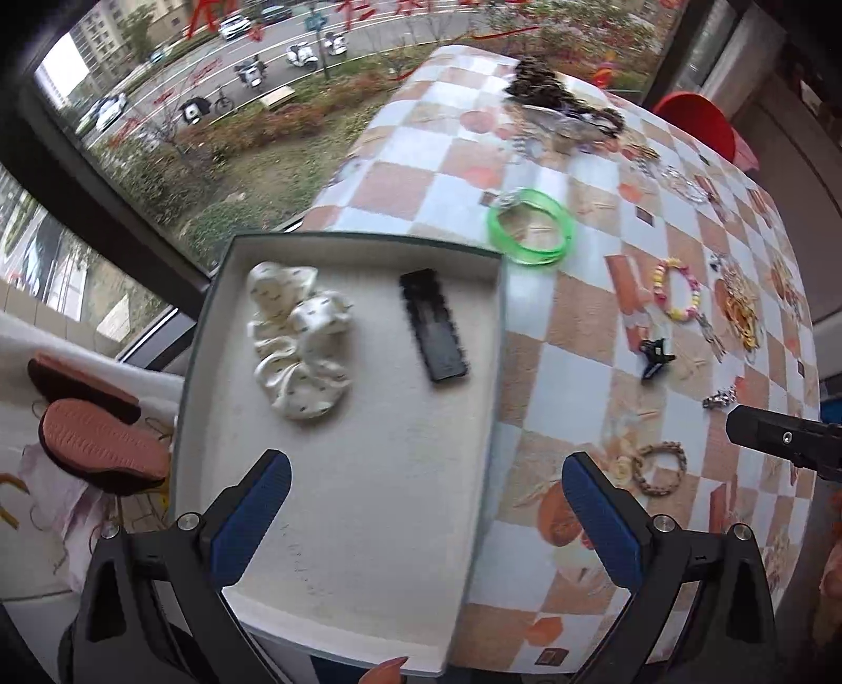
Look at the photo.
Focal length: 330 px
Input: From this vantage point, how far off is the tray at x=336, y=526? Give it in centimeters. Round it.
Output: About 20 centimeters
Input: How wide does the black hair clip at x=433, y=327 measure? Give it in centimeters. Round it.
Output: About 3 centimeters
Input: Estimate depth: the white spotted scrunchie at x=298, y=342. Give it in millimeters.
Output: About 194 millimeters
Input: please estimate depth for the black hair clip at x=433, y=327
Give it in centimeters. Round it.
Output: About 22 centimeters
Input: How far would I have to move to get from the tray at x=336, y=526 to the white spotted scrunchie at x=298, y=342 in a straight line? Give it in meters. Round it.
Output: About 0.13 meters
